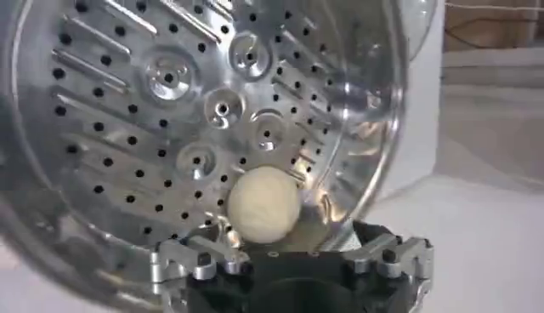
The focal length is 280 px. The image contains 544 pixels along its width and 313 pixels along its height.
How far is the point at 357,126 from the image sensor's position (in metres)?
0.271

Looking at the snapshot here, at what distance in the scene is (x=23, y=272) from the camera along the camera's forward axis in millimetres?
330

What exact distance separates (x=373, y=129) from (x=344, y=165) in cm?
4.4

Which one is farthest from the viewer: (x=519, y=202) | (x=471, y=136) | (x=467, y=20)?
(x=467, y=20)

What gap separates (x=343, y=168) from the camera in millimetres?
277

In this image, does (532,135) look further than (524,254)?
Yes

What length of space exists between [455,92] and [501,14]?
433 millimetres

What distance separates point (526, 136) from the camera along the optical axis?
74.8cm

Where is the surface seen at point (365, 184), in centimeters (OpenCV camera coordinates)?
(8.8, 2.3, 26.7)

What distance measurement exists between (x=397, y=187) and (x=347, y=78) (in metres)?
0.437

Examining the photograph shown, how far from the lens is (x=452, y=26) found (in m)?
1.237

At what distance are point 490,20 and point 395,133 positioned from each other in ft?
4.693

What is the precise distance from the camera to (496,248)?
17.96 inches

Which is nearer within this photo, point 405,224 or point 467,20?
point 405,224

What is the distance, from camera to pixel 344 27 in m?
0.244

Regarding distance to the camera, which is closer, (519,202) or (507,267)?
(507,267)

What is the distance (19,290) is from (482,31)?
172.9cm

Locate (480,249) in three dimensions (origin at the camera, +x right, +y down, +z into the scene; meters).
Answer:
(0.348, 0.149, 0.460)

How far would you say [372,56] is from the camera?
9.43 inches

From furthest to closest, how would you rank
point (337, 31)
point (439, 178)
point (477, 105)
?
point (477, 105) > point (439, 178) > point (337, 31)

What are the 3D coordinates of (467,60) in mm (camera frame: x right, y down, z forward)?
(792, -409, 1123)

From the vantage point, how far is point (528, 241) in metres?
0.458

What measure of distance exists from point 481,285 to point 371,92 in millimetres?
360
